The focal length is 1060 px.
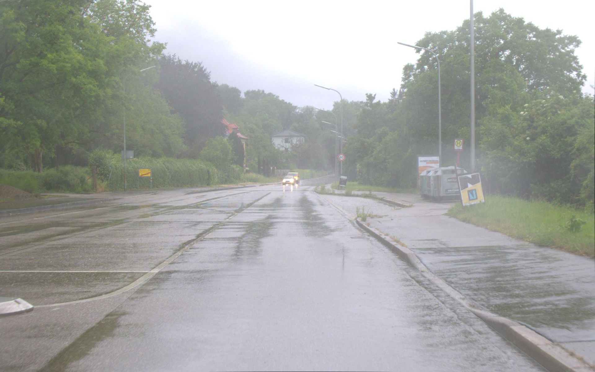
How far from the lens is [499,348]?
896 centimetres

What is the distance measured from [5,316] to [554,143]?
36562 mm

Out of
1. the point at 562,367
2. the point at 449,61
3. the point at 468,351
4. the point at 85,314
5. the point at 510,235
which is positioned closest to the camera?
the point at 562,367

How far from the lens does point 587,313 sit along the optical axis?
32.9 feet

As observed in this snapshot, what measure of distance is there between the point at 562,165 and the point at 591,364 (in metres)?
39.0

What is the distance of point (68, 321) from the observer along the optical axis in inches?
423

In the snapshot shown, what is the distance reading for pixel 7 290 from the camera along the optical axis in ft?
35.7

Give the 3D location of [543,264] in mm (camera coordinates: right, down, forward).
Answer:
(3512, 1153, 15050)

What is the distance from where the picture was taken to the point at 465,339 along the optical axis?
9.41 meters

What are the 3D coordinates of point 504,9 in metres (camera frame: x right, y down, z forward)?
(14.64, -12.03, 74.48)

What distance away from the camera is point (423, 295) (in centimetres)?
1255

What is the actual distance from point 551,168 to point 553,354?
38414 mm

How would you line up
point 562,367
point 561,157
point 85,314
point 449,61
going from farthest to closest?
point 449,61 → point 561,157 → point 85,314 → point 562,367

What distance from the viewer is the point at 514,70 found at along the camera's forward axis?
240 ft

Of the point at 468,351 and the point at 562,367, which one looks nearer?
the point at 562,367

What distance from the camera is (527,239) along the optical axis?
63.2 ft

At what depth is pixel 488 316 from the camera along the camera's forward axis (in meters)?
10.8

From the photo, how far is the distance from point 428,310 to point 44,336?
389 centimetres

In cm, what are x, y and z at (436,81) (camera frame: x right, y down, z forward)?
(932, -660, 7021)

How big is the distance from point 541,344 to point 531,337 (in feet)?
1.19

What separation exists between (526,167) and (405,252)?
27.0 meters

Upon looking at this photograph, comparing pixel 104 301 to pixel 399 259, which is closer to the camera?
pixel 104 301

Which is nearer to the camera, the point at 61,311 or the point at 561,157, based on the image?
the point at 61,311
